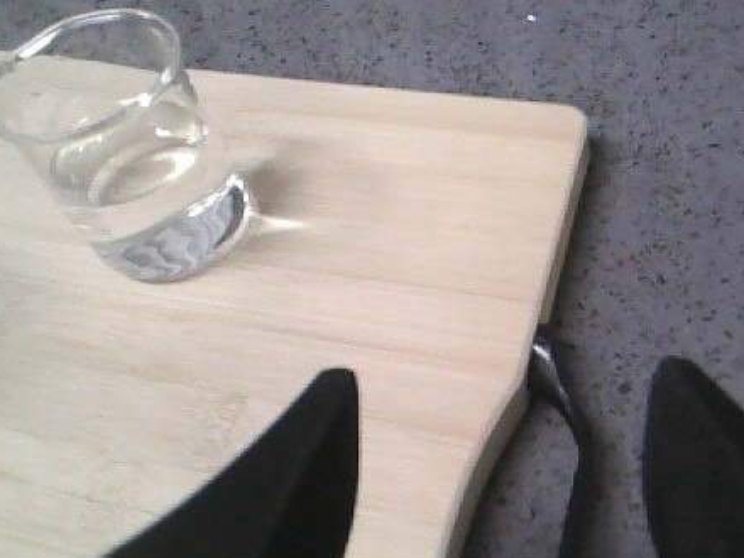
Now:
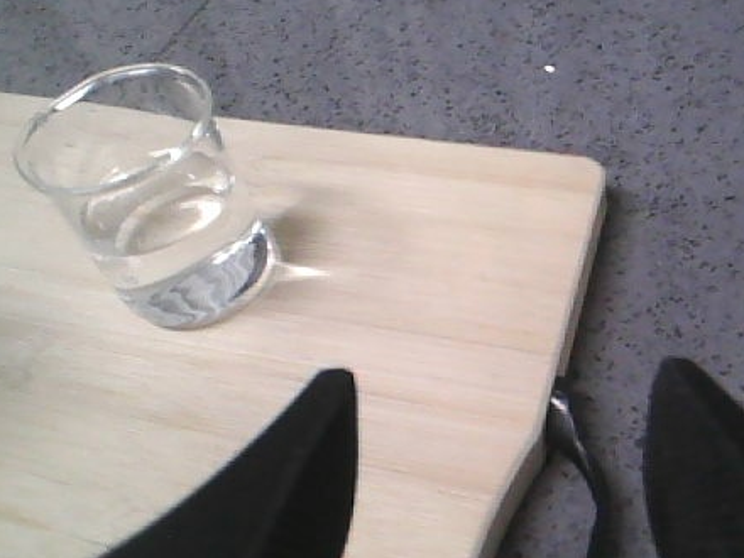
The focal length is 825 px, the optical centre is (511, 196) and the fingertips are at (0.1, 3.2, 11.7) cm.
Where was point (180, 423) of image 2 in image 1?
[157, 376]
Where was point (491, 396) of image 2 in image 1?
[472, 343]
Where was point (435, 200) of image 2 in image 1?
[415, 150]
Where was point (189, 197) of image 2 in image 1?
[163, 149]
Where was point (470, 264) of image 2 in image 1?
[451, 214]
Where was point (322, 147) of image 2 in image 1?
[299, 99]
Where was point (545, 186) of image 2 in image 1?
[527, 136]
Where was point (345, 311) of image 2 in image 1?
[324, 262]
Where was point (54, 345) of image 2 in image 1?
[28, 300]
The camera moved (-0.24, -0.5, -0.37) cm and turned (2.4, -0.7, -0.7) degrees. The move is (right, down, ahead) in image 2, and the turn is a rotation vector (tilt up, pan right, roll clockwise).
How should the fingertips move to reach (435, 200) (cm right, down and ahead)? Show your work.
Match in image 1: (415, 150)
Lens distortion: small
With the camera's turn undone = (415, 150) rotated by (-2.4, 0.7, 0.7) degrees = (426, 184)
Parallax in y = 184 - 200 = -16 px
Pixels from centre = 184 - 196 = -12 px
Depth = (focal length * move down - pixels from centre * move ahead) / parallax = (825 * (-0.5) - (-12) * (-0.37)) / (-16) = (-412.5 - 4.44) / (-16) = -416.94 / (-16) = 26.1 cm
Right of the camera = (x - centre x) * depth / focal length = (435 - 511) * 26.1 / 825 = -2.4 cm
Down from the camera = (y - centre y) * depth / focal length = (200 - 196) * 26.1 / 825 = 0.1 cm
Offset = (right, down, depth) - fingertips = (-2.4, 0.1, 26.1) - (0.1, 3.2, 11.7) = (-2.5, -3.1, 14.4) cm
Between the fingers? no
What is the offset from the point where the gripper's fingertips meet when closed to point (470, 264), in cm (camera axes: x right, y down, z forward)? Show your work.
Match in image 1: (451, 214)
Lens distortion: small
With the camera's turn undone = (451, 214) rotated by (-2.4, 0.7, 0.7) degrees = (461, 248)
Parallax in y = 248 - 264 = -16 px
Pixels from centre = 248 - 196 = 52 px
Depth = (focal length * move down - pixels from centre * move ahead) / parallax = (825 * (-0.5) - 52 * (-0.37)) / (-16) = (-412.5 - (-19.24)) / (-16) = -393.26 / (-16) = 24.6 cm
Right of the camera = (x - centre x) * depth / focal length = (470 - 511) * 24.6 / 825 = -1.2 cm
Down from the camera = (y - centre y) * depth / focal length = (264 - 196) * 24.6 / 825 = 2.0 cm
Offset = (right, down, depth) - fingertips = (-1.2, 2.0, 24.6) - (0.1, 3.2, 11.7) = (-1.3, -1.2, 12.9) cm
Between the fingers? no
